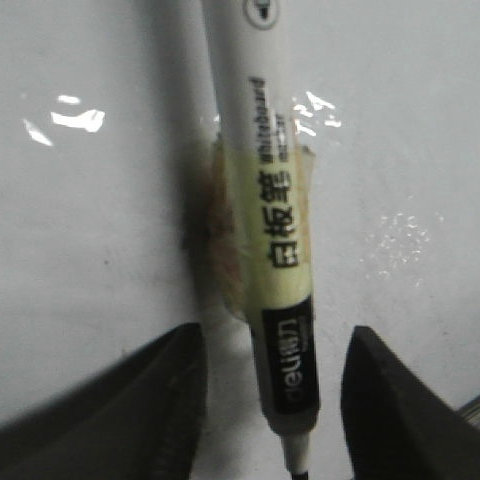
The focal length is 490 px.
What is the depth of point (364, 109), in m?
0.13
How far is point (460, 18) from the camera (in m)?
0.15
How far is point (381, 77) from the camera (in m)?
0.14
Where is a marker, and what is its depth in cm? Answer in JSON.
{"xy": [246, 32], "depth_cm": 8.3}
